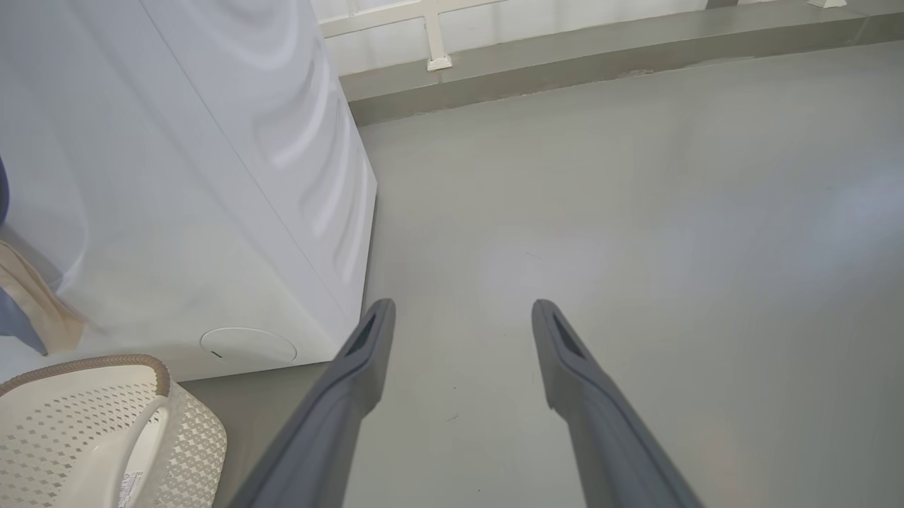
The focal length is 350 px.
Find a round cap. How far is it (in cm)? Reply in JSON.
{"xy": [246, 345], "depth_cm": 39.9}
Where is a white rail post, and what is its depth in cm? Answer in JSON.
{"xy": [433, 42], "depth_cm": 83.9}
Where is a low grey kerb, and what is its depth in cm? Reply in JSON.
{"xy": [599, 63], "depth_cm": 82.1}
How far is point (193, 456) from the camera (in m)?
0.341
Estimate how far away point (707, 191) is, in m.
0.532
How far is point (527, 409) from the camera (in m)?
0.367
